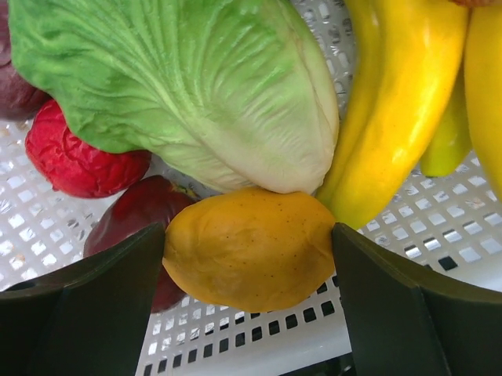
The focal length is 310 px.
<question>fingertips to the green lettuce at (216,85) under 130 mm?</question>
<answer>yes</answer>
<question>Fingertips to the white slotted plastic basket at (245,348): how far, in millimetres? A rough figure will do.</question>
<answer>74 mm</answer>
<question>How far apart sideways are the gripper tips and the red fruit at (82,171), and in what direction, in millimetres? A rough figure will do.</question>
<answer>left 89 mm</answer>
